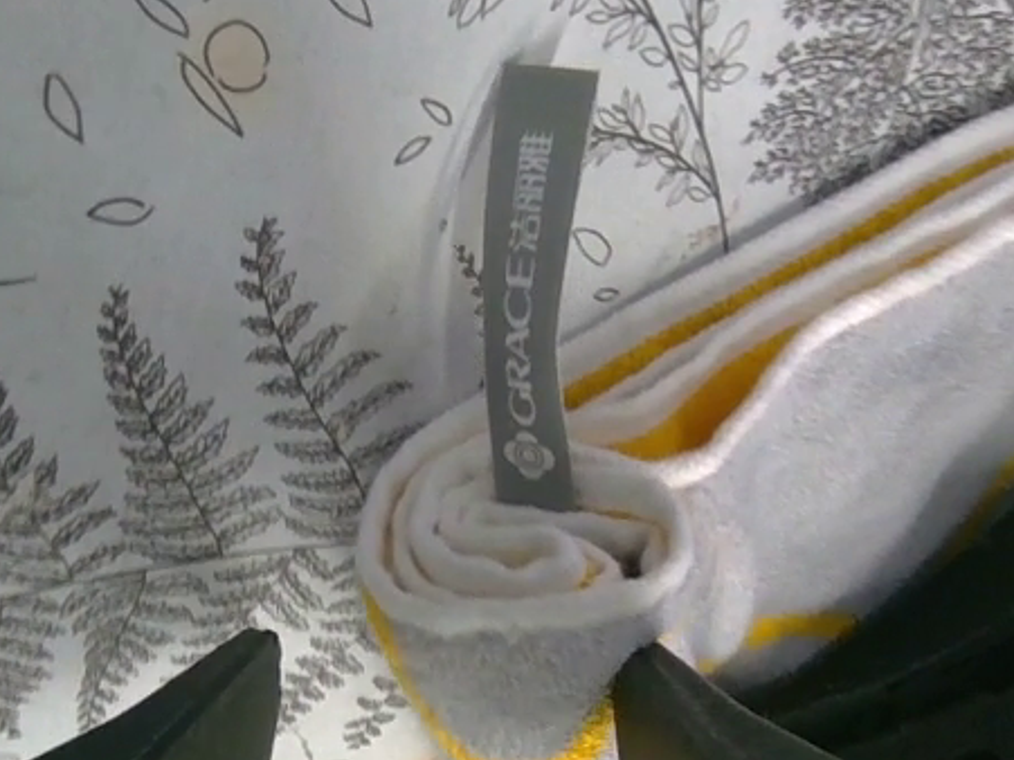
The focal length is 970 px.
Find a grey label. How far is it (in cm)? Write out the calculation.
Pixel: (545, 97)
Opposite edges: (521, 505), (544, 67)
Apparent size = √((544 − 521)² + (505 − 67)²) = 439 px
Physical size ≈ 5.9 cm
Distance = focal length × physical size ÷ apparent size = 970 × 5.9 ÷ 439 = 13.0 cm
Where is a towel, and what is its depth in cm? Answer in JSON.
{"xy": [871, 378], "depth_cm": 16.5}
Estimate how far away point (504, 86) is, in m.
0.122
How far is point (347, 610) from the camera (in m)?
0.165
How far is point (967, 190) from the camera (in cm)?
16.0
